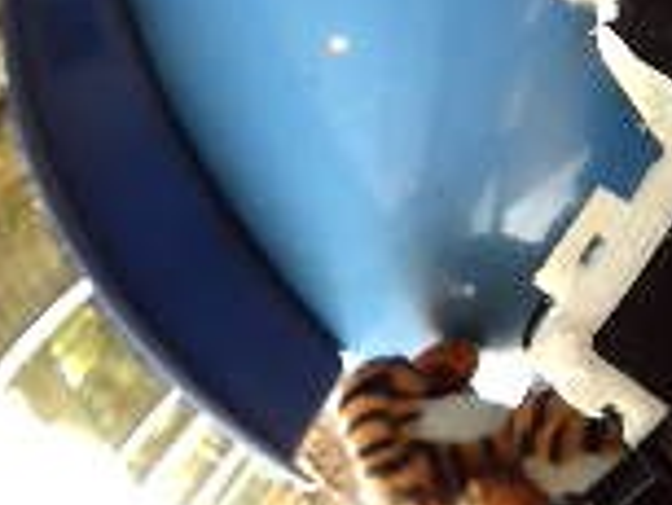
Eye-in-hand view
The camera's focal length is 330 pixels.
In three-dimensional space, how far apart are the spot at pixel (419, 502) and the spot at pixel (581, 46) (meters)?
0.153 m.
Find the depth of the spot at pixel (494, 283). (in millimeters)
127 mm.
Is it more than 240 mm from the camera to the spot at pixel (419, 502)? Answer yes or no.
No.
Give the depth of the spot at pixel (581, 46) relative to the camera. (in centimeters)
5.9 cm.
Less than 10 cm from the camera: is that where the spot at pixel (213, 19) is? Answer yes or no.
No.
